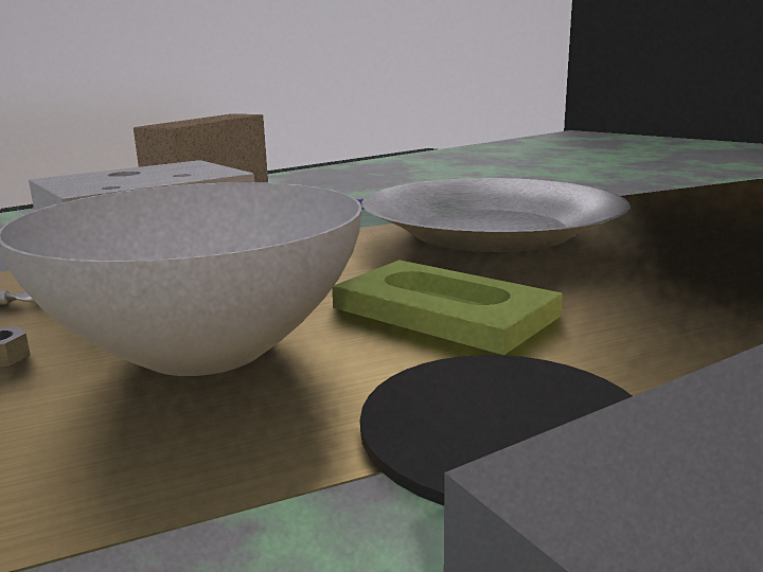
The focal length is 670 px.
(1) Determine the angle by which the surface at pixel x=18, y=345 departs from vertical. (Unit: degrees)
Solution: 0
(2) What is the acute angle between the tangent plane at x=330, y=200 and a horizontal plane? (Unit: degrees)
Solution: 83
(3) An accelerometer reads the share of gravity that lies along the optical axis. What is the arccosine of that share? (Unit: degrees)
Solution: 71
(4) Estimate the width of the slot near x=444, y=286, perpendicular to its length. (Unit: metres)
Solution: 0.027
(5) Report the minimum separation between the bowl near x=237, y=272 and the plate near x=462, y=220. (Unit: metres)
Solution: 0.093
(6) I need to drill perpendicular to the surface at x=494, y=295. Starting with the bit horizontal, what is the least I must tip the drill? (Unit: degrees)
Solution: 0
